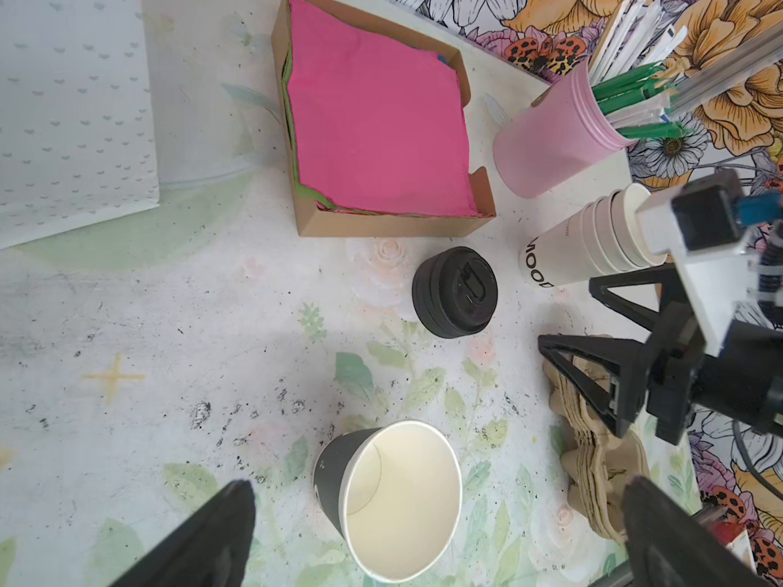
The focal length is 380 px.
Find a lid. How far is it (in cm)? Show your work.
Location: (455, 292)
Edges: (435, 255), (475, 333)
Span in the image = √((475 - 435)² + (333 - 255)²) = 88 px
Physical span ≈ 8.8 cm
Distance = focal length × physical span / span in the image = 380 × 8.8 / 88 = 38.0 cm
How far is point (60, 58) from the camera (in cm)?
15.2
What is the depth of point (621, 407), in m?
0.236
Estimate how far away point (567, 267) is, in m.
0.460
